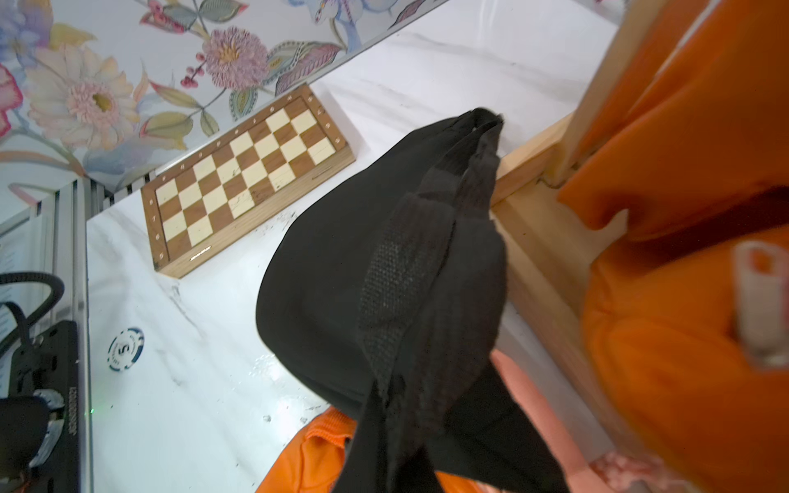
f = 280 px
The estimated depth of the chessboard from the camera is 12.0 in.
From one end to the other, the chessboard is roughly 9.3 in.
